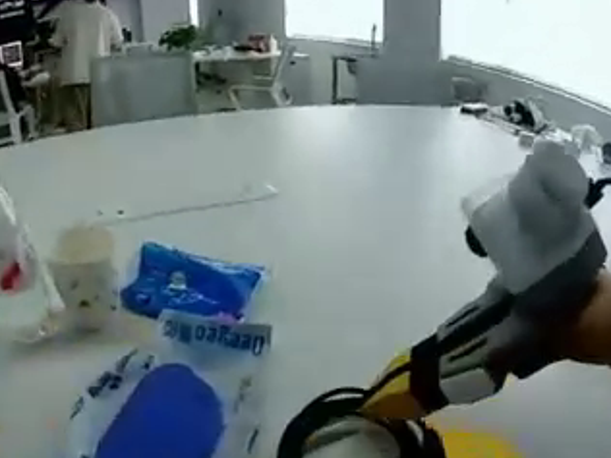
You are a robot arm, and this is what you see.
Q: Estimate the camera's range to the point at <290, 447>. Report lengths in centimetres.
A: Maybe 24.2 centimeters.
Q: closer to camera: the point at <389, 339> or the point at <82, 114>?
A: The point at <389, 339> is nearer the lens.
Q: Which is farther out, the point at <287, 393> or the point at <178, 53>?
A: The more distant is the point at <178, 53>.
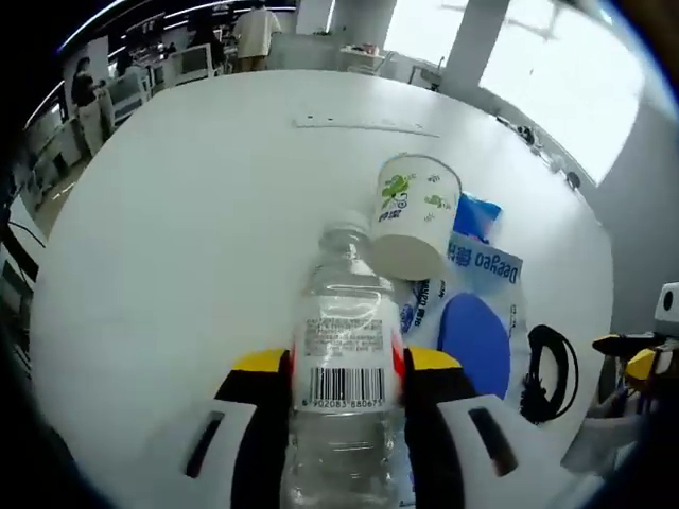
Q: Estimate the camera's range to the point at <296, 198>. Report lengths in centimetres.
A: Maybe 20.3 centimeters.
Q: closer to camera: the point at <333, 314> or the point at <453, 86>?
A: The point at <333, 314> is nearer the lens.
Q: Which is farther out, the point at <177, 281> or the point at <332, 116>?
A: The more distant is the point at <332, 116>.
